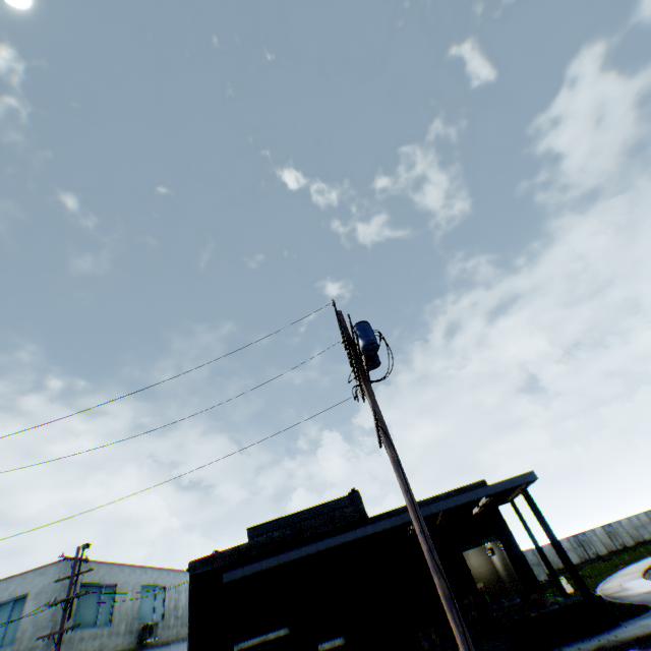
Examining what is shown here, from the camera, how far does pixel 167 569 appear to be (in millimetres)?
29797

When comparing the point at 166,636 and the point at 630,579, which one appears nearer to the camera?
the point at 630,579

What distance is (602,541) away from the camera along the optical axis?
42.8 metres

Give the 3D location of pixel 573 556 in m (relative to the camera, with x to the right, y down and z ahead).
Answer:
(32.27, 30.15, 42.41)

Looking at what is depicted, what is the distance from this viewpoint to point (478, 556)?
24.5 meters

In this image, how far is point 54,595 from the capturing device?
19875 millimetres

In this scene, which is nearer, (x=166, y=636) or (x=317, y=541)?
(x=317, y=541)

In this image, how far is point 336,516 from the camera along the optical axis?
58.0 ft

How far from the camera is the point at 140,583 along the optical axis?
1035 inches

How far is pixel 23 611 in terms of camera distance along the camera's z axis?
65.1 ft

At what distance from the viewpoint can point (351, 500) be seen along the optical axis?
22.2 meters

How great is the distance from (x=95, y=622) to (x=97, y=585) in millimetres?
2009

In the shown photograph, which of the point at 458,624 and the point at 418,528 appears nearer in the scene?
the point at 458,624

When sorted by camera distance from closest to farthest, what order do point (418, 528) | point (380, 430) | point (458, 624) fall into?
point (458, 624) < point (418, 528) < point (380, 430)

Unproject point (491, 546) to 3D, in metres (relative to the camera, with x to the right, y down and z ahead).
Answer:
(11.74, 15.61, 22.97)

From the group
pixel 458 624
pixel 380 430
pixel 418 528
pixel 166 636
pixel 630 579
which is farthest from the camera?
pixel 166 636

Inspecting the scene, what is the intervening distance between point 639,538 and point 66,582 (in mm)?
62117

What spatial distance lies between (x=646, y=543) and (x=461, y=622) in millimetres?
52424

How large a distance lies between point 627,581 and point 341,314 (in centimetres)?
2970

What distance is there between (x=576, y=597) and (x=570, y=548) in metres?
38.1

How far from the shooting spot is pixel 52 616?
63.0ft

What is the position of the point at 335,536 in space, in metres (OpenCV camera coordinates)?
(0.47, 10.36, 15.98)

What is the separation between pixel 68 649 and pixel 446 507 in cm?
2388
